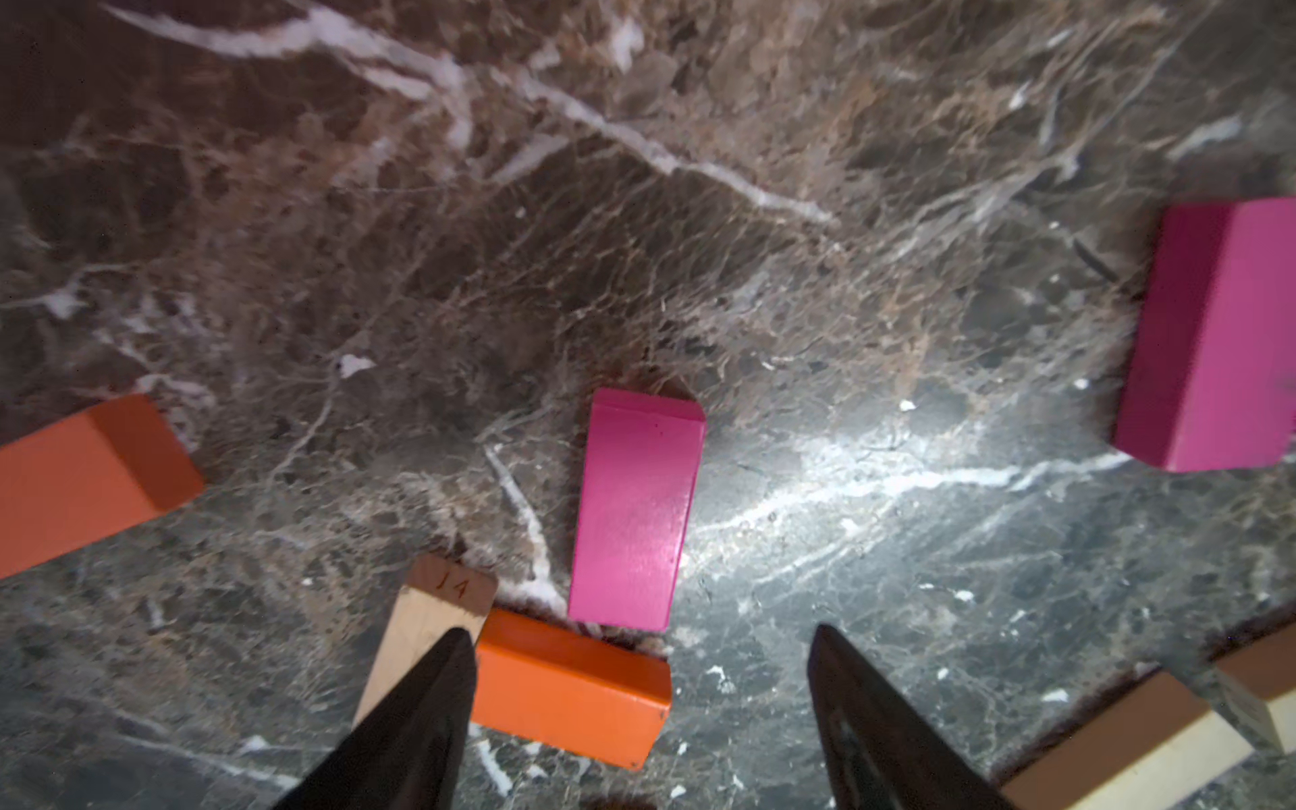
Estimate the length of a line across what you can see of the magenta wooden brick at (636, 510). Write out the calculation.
Real span: about 2.8 cm
Edges: (581, 503), (687, 518)
Span in pixels = sqrt((687 - 581)^2 + (518 - 503)^2) = 107 px
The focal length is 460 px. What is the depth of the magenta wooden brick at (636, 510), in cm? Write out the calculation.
Depth = focal length * real span / span in pixels = 460 * 2.8 / 107 = 12.0 cm
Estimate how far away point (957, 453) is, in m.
0.129
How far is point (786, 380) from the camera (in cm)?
12.3
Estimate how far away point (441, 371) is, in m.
0.123
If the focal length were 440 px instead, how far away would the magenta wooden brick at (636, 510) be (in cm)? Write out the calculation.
Depth = focal length * real span / span in pixels = 440 * 2.8 / 107 = 11.5 cm
